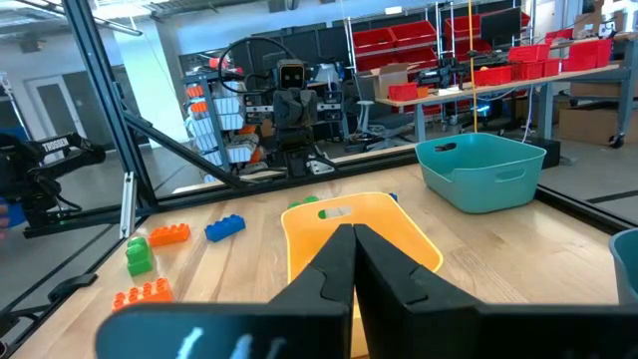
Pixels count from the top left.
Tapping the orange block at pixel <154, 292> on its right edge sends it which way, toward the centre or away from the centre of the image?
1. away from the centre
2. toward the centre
1.
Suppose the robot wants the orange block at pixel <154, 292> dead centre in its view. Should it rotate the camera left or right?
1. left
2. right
1.
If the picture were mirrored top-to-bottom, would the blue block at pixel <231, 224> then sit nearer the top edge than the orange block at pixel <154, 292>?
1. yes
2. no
2.
